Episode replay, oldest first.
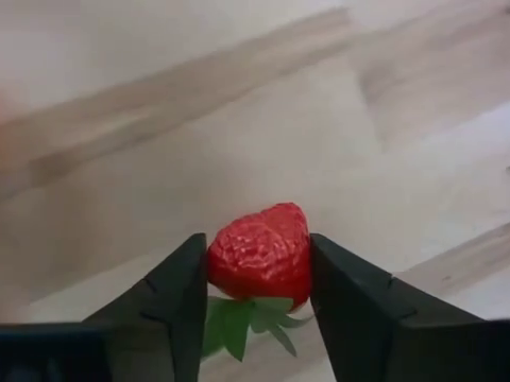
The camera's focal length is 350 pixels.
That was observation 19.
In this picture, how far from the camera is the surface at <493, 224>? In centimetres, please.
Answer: 14.3 cm from the camera.
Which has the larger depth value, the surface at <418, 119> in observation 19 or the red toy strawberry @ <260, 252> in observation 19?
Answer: The surface at <418, 119> in observation 19 is deeper.
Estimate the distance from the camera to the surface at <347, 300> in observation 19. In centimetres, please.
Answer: Close to 7.8 cm.
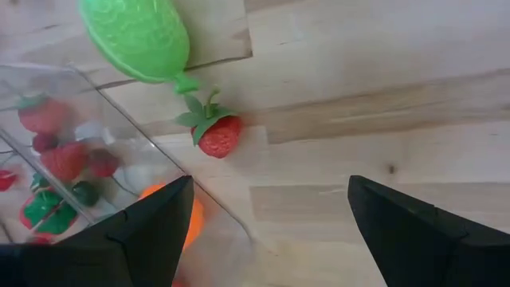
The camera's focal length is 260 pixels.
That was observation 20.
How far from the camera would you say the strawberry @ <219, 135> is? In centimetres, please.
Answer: Roughly 16.0 cm from the viewpoint.
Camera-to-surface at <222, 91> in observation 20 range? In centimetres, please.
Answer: The depth is 17.6 cm.
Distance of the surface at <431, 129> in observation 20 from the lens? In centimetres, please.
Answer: Approximately 14.1 cm.
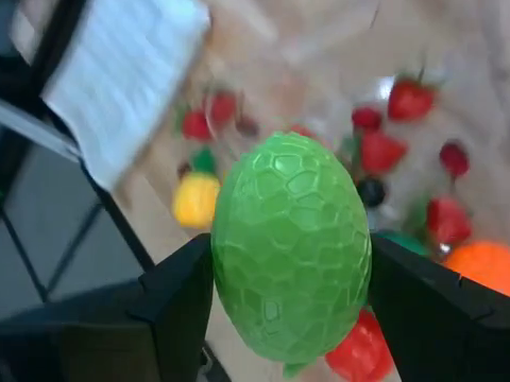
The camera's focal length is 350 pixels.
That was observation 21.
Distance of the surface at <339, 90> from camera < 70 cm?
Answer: Yes.
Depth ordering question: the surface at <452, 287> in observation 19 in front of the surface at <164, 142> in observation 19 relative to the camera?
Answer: No.
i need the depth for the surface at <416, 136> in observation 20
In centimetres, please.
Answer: That's 14.5 cm.
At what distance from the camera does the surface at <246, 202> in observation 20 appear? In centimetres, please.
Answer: It's about 19.5 cm away.
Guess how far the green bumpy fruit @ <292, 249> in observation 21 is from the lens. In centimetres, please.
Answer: The camera is 8.1 cm from the green bumpy fruit @ <292, 249> in observation 21.
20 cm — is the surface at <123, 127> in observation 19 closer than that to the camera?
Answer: Yes.
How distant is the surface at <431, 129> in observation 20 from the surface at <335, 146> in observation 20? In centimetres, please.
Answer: approx 5.2 cm
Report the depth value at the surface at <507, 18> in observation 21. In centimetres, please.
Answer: That's 23.3 cm.
